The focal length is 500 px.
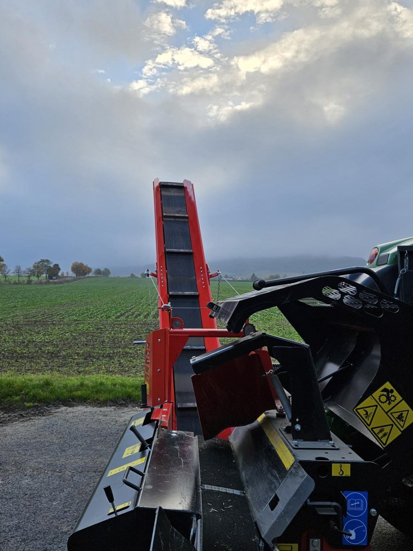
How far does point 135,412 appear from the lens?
289 inches

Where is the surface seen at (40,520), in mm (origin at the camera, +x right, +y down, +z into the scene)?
(-1280, 1891, 3826)

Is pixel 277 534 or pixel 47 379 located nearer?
pixel 277 534

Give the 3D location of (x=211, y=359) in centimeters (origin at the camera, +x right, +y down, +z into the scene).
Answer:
(2, 34, 200)

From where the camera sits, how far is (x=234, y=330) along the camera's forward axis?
195cm

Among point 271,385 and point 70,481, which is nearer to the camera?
point 271,385

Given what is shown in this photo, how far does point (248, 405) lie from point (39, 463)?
141 inches

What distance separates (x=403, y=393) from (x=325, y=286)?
58 cm

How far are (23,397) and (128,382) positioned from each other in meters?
1.69

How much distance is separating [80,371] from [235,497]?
9.85 m

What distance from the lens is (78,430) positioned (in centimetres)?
630

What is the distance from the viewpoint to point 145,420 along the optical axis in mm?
2641

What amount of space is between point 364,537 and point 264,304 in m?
0.93

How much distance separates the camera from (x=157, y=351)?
3969 mm

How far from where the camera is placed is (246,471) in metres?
2.19

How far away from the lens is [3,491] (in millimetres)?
4365

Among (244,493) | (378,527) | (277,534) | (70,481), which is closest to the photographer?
(277,534)

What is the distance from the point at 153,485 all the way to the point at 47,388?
6623mm

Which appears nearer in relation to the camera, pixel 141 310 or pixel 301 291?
pixel 301 291

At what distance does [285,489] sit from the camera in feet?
5.89

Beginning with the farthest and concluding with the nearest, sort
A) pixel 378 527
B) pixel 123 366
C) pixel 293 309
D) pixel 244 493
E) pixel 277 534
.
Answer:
pixel 123 366
pixel 378 527
pixel 293 309
pixel 244 493
pixel 277 534

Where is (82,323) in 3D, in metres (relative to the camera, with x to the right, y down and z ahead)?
(-5.56, 2.20, 22.59)

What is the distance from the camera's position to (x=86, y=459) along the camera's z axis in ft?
17.2
